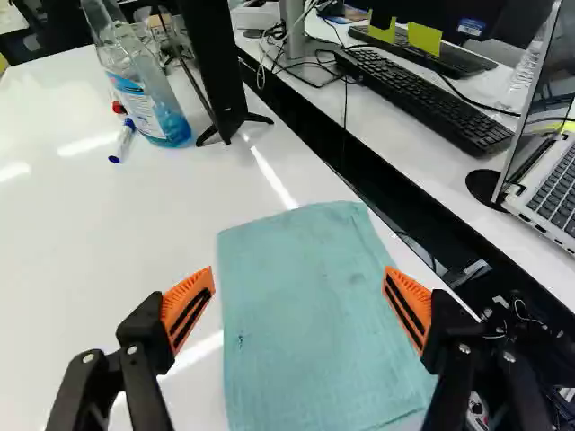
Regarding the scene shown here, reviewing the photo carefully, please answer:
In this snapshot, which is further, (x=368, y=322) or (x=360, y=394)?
(x=368, y=322)

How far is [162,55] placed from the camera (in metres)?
0.584

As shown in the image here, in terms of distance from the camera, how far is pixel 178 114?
0.364 metres

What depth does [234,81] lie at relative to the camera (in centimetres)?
30.1

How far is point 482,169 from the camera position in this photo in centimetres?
35.2

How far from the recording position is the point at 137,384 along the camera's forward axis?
89 mm

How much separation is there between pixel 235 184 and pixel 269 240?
12.4 centimetres

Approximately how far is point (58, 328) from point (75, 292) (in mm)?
39

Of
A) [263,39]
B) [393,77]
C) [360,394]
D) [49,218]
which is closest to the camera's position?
[360,394]

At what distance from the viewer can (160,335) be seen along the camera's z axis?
0.112 metres

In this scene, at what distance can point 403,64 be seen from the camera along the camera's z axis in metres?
0.578

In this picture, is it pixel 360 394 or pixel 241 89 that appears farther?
pixel 241 89

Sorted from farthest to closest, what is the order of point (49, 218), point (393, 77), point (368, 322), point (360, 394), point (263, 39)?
point (263, 39) → point (393, 77) → point (49, 218) → point (368, 322) → point (360, 394)

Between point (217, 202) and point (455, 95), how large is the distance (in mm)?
524

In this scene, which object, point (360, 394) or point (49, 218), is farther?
point (49, 218)

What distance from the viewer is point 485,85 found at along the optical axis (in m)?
0.517

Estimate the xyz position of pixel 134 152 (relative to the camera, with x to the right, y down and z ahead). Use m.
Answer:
(-0.293, -0.131, 0.386)

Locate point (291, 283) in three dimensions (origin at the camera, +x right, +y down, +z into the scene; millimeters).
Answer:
(-5, 66, 242)

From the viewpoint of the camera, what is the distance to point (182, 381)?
0.654 ft

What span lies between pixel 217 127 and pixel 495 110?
566 mm

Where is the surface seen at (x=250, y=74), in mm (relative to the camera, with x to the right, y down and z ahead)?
(-135, -440, 625)

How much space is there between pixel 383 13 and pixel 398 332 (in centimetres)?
54.0

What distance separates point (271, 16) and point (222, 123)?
72.2 cm
